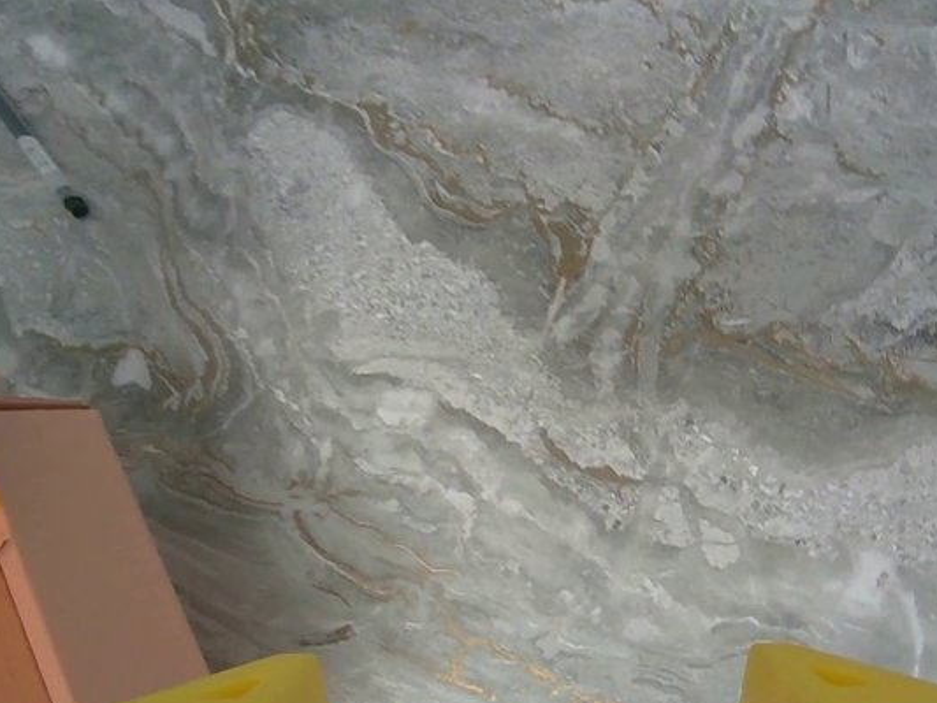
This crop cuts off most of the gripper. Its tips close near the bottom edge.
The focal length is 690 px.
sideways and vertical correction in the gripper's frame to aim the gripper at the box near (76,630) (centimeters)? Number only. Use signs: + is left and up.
[+12.9, -6.5]
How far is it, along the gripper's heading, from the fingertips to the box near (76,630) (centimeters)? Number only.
8.2
